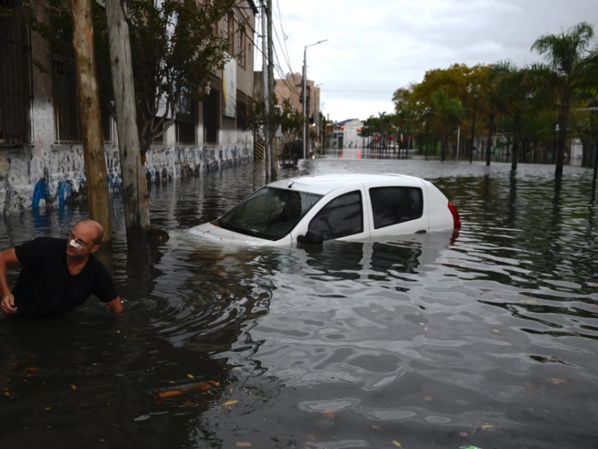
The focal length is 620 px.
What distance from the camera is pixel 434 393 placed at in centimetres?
405

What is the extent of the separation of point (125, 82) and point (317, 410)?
6.34 metres

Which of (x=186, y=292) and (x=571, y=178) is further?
(x=571, y=178)

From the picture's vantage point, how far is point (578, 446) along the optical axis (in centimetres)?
341

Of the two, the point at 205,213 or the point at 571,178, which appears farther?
the point at 571,178

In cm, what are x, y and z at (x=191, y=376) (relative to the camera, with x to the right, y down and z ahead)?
(-72, 102, 414)

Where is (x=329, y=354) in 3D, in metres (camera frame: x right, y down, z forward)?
(0.22, 0.98, 4.67)

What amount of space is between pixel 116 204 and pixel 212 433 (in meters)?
12.8

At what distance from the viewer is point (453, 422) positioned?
3624 mm

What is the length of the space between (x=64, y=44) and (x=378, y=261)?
7766 millimetres

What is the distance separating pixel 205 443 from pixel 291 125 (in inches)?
1236

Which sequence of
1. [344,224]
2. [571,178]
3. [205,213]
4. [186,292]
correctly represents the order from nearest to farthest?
[186,292]
[344,224]
[205,213]
[571,178]

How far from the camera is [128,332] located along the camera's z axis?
4.98m

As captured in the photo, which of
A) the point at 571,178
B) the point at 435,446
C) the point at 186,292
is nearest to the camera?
the point at 435,446

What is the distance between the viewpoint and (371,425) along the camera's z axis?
11.6ft

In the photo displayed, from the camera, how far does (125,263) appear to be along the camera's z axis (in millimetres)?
7779

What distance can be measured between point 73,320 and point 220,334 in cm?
129

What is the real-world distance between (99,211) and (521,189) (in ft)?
58.5

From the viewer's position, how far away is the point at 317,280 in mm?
6794

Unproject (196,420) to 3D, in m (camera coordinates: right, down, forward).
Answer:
(-0.59, 1.12, 3.50)

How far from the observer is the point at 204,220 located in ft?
41.6

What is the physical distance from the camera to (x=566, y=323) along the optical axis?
5692mm

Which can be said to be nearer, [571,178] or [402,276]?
[402,276]
